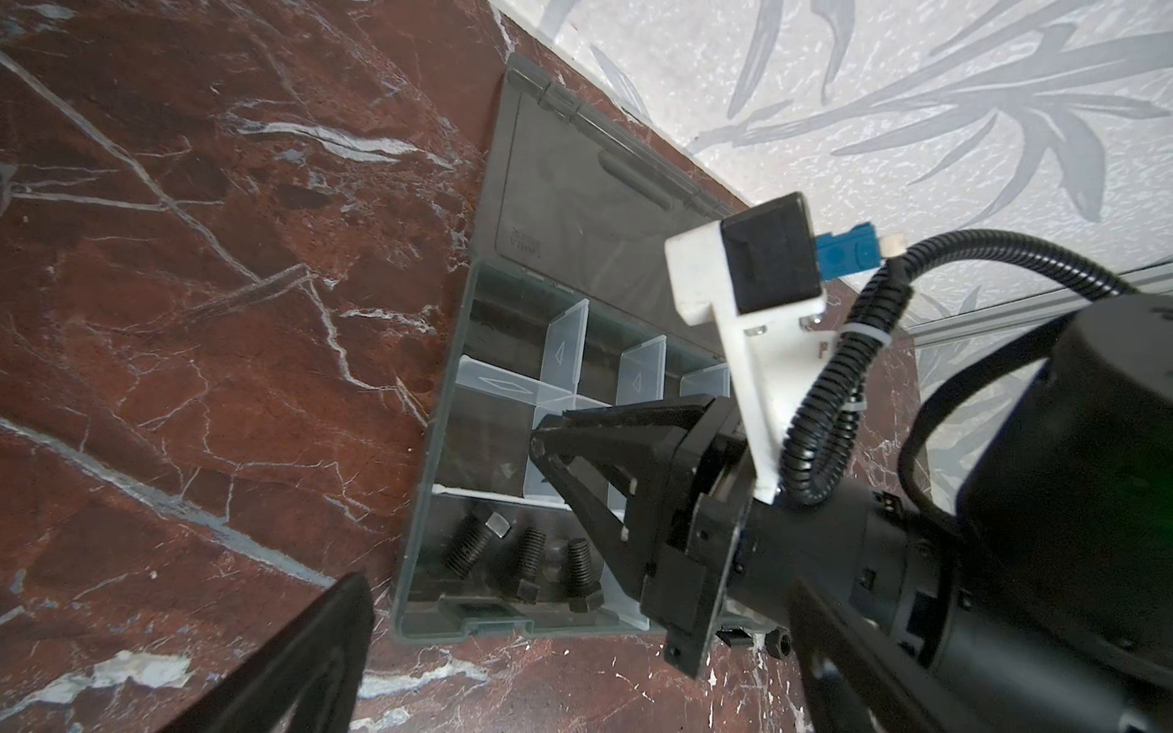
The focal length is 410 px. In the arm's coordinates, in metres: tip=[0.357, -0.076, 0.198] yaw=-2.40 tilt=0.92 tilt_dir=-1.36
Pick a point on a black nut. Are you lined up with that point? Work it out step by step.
Black nut: at (777, 642)
Where the gripper would land if it went straight down: (403, 537)
Offset right in the picture ≈ 0.334 m
Offset up in the picture ≈ -0.101 m
Picture right, in the arm's axes = (cos(yaw), sin(yaw)) = (cos(-2.40), sin(-2.40)) = (-0.737, -0.675)
Picture up, in the arm's axes = (-sin(yaw), cos(yaw)) = (0.675, -0.737)
Move = offset right × picture right + offset up × picture up = 0.334 × (-0.737, -0.675) + (-0.101) × (0.675, -0.737) = (-0.314, -0.151) m
Target = tip + move = (0.357, -0.076) + (-0.314, -0.151) = (0.043, -0.227) m
Distance to move = √((-0.314)² + (-0.151)²) = 0.348 m
Lined up (within 0.02 m)? 0.348 ≥ 0.02, so no
